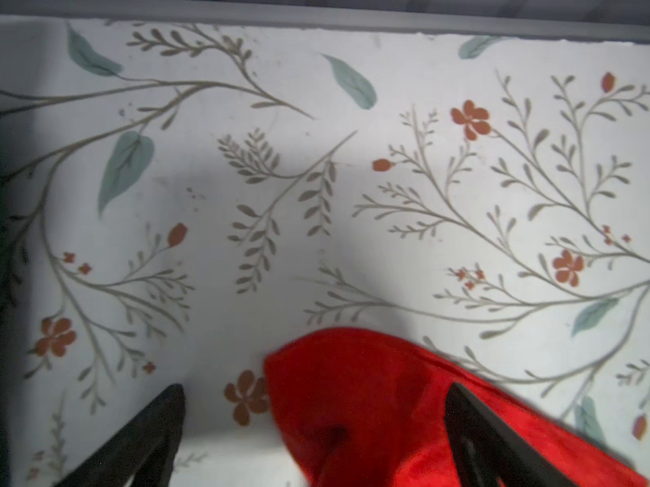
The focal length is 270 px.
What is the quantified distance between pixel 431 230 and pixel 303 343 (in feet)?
0.228

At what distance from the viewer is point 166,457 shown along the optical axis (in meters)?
0.081

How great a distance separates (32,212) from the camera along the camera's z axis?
0.096 m

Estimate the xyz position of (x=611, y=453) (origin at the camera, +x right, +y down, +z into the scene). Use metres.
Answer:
(0.120, 0.082, 0.119)

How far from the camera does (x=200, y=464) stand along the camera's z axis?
0.095m

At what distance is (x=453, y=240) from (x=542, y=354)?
0.193 feet

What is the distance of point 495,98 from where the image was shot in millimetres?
133

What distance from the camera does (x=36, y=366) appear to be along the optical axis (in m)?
0.091

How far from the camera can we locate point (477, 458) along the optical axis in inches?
3.19

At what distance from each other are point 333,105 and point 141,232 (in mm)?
92

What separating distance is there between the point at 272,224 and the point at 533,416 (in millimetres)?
128

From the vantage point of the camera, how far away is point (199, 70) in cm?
11.3

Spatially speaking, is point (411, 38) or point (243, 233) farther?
point (411, 38)

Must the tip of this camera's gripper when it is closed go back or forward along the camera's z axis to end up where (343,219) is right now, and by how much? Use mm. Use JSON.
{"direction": "forward", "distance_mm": 20}

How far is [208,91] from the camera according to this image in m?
0.112

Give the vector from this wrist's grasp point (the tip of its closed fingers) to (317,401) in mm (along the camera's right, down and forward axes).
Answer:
(2, 5, 8)

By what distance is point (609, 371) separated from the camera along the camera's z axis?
0.124 m

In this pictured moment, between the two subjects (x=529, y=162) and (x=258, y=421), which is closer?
(x=258, y=421)

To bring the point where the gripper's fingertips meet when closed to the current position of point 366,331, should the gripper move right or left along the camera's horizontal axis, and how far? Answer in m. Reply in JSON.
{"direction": "right", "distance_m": 0.021}

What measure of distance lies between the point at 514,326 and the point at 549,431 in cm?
4.0

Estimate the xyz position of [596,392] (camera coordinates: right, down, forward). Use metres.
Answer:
(0.116, 0.060, 0.122)

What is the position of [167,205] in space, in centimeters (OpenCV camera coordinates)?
(-6.1, -1.4, 10.4)

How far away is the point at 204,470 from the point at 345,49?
0.551 ft

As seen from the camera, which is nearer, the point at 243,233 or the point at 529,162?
the point at 243,233

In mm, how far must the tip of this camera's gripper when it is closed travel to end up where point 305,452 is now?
21
